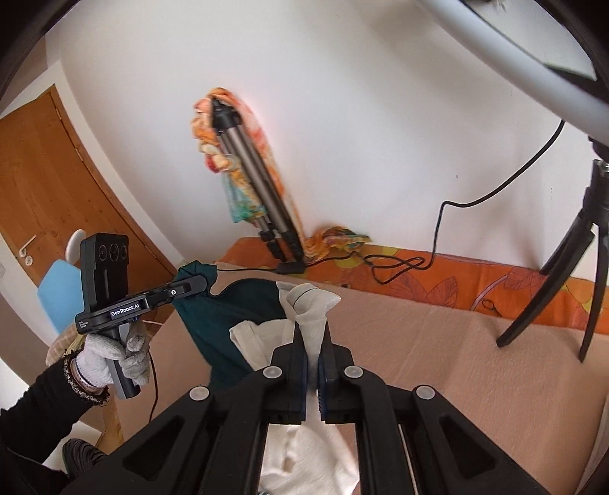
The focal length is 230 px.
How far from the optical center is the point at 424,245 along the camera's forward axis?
0.289m

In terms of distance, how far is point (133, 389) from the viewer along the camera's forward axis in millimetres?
214

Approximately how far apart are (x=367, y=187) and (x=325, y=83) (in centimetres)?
13.7

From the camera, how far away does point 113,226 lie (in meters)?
1.061

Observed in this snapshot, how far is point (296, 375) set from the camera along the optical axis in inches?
3.12

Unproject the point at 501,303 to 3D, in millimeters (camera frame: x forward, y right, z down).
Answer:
(196, 219, 45)

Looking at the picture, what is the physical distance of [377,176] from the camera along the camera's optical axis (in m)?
0.252

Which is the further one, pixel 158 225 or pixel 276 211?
pixel 158 225

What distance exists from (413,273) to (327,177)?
173 mm

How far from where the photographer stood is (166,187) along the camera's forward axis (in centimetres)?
76.3

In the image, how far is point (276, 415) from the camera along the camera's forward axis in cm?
6.4

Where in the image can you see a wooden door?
(46, 190)

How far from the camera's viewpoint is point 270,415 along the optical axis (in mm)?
64

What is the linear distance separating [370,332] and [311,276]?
150 mm

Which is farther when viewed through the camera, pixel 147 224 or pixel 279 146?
pixel 147 224

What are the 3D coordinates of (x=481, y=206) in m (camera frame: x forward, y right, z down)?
(0.190, 0.180, -0.059)

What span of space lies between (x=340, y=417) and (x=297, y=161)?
1.031ft

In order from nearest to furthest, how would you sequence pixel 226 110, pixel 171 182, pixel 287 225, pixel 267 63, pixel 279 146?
pixel 267 63, pixel 226 110, pixel 279 146, pixel 287 225, pixel 171 182
